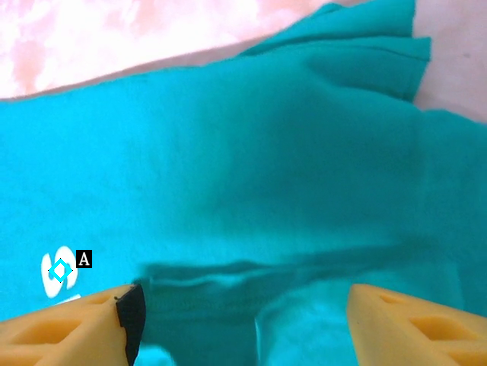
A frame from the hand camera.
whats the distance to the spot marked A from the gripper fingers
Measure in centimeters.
Roughly 14.9 centimetres.
